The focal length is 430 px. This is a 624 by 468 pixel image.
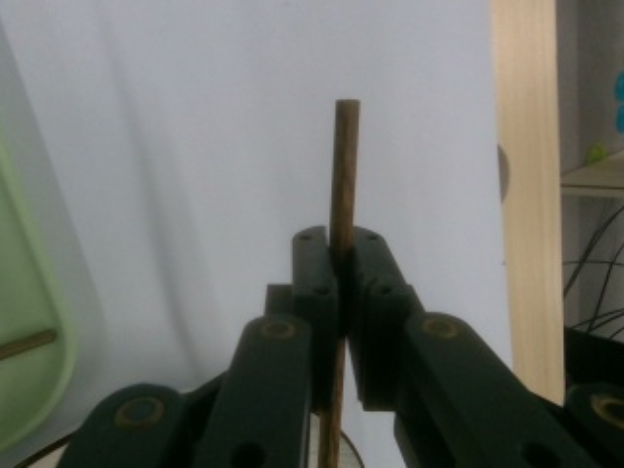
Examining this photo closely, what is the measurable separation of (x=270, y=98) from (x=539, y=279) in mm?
247

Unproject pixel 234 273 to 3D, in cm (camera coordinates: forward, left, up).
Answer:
(16.2, 3.0, -1.5)

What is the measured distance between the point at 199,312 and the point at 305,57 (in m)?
0.107

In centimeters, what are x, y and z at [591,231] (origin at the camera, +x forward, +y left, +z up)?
(143.8, -93.0, 1.0)

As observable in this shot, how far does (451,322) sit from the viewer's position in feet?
0.235

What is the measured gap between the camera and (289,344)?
0.067 metres

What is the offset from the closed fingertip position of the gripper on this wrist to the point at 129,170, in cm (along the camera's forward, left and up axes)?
(2.6, 6.5, 2.8)

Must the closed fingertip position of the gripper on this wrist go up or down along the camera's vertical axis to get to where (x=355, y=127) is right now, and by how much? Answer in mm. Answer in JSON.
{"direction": "up", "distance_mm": 29}

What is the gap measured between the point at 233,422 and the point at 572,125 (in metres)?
1.597

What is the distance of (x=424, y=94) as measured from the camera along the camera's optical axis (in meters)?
0.201

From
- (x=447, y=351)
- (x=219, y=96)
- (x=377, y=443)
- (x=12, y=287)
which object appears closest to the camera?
(x=447, y=351)

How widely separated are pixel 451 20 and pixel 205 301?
0.564 feet

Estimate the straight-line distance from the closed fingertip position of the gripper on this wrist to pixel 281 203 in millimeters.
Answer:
62

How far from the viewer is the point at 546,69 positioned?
281 mm

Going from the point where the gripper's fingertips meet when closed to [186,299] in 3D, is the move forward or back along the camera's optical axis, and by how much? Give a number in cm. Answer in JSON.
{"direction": "forward", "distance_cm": 4.1}

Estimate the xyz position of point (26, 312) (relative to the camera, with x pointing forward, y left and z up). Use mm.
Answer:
(121, 84, -23)

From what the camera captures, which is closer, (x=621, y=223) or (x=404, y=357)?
(x=404, y=357)

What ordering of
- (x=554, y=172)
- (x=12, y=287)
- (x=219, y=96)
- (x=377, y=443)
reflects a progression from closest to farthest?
(x=12, y=287), (x=219, y=96), (x=377, y=443), (x=554, y=172)

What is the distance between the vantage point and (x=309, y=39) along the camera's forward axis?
0.547 feet

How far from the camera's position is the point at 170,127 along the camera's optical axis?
0.472 ft

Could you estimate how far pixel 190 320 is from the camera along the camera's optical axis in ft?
0.506

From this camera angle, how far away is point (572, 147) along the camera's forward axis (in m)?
1.381

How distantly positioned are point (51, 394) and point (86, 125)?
83mm

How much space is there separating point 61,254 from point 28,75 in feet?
0.179

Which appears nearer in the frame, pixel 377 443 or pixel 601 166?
pixel 377 443

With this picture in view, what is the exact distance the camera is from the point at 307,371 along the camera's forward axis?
6.1 centimetres

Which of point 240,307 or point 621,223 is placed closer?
point 240,307
